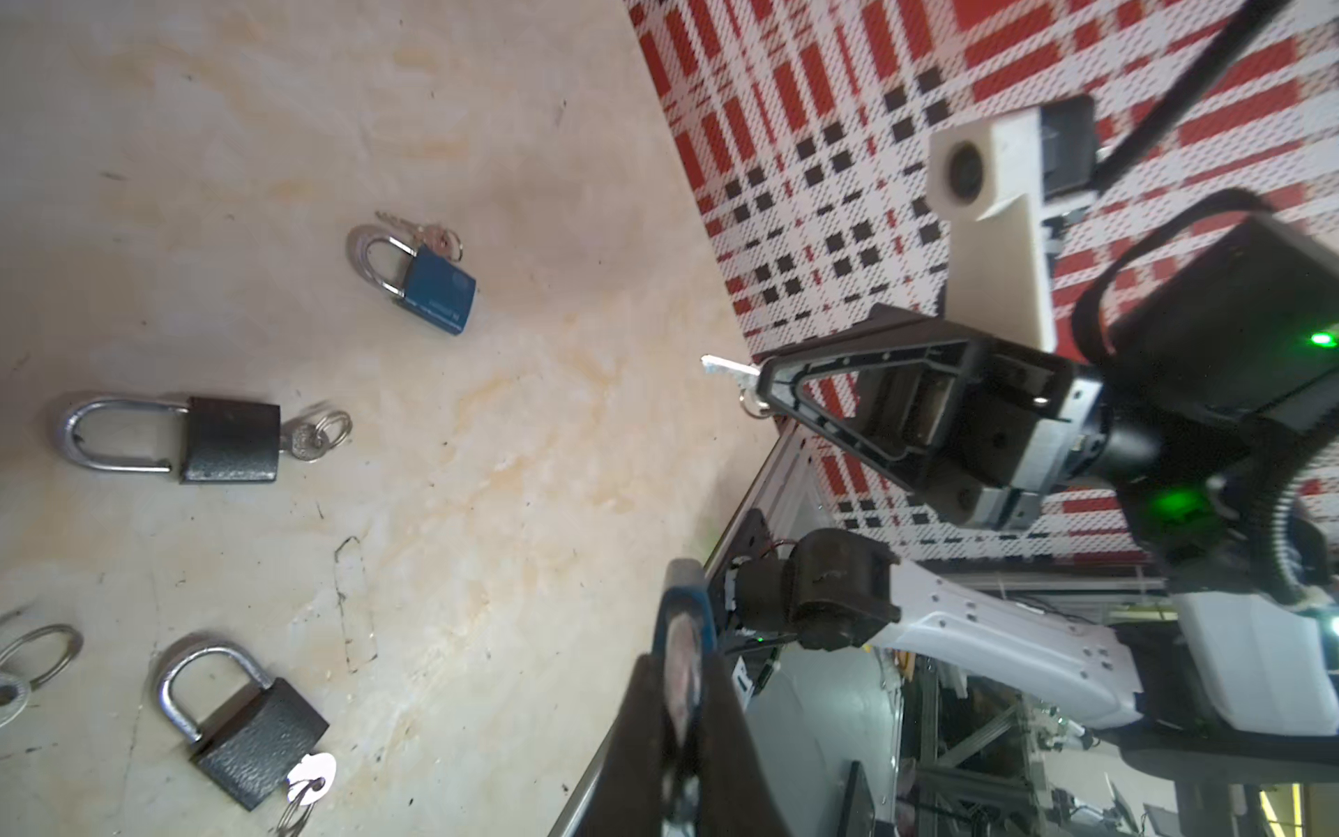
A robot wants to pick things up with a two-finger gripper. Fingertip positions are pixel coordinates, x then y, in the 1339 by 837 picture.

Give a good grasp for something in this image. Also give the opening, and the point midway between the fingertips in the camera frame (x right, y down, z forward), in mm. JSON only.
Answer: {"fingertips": [[394, 326], [430, 241]], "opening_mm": 58, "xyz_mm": [-153, -71, 269]}

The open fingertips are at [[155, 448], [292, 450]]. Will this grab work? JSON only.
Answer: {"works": true}

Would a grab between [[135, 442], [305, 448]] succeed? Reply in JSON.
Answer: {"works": true}

